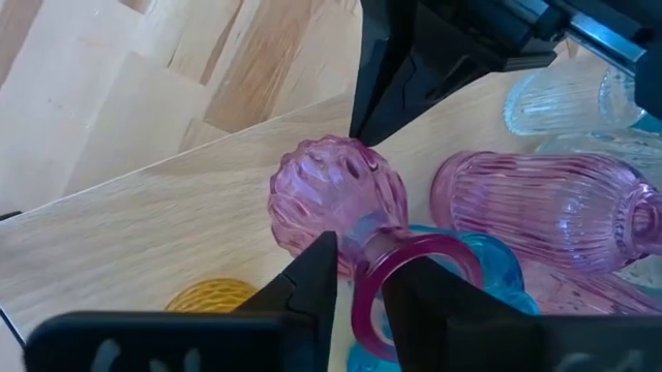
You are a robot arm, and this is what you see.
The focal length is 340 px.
fingertips to the pink round-bodied vase seen at <338, 194> along approach axis = 19 mm.
alignment offset from the gripper axis to the pink round-bodied vase seen at <338, 194> = Left 8 mm and up 11 mm.
